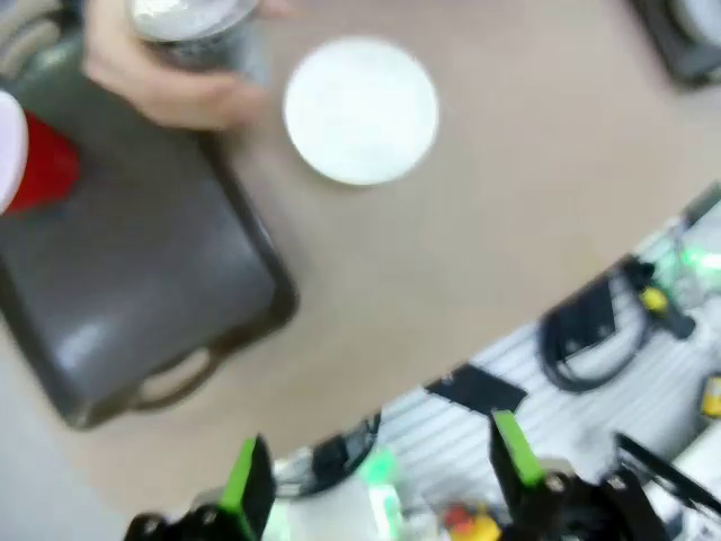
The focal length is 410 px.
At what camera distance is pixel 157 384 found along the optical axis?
0.34m

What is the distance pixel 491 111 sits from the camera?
0.34m

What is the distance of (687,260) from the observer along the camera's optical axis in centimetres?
56.4

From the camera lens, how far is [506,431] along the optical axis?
115 mm

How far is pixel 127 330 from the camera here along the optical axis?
33.2cm

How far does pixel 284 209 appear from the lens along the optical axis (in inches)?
13.28

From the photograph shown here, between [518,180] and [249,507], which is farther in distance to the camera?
[518,180]

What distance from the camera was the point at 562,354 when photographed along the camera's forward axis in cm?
53.9

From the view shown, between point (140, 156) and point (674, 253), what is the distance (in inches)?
30.68

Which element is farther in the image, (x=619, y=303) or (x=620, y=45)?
(x=619, y=303)

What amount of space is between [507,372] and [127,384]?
0.48 metres

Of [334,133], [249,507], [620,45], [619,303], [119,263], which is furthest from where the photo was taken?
[619,303]

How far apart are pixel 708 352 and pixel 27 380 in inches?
43.33

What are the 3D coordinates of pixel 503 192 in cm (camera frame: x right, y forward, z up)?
(13.2, 35.7, 7.8)

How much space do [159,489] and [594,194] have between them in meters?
0.56

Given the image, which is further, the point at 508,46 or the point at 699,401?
the point at 699,401

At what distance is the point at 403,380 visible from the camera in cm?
37.2

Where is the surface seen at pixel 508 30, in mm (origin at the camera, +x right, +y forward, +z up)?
(147, 334, 242)

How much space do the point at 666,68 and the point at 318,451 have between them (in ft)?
2.21

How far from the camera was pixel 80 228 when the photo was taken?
0.31m

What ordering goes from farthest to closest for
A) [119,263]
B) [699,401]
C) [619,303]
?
[699,401], [619,303], [119,263]

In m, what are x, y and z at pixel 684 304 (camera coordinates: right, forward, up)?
(0.587, 0.573, -0.051)

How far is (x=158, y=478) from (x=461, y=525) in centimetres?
43.7
